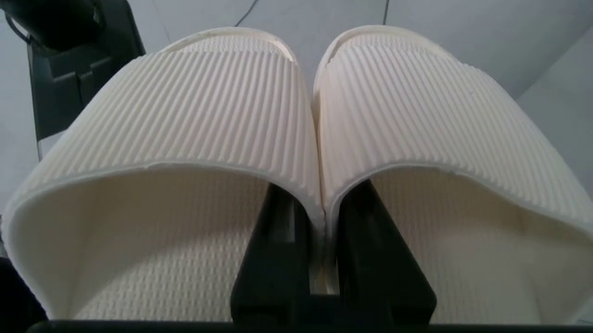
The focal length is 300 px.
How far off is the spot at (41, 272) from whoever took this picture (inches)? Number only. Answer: 3.9
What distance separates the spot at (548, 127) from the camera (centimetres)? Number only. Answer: 34.4
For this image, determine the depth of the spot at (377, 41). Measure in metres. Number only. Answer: 0.156
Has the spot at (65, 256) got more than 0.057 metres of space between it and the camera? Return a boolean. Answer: True
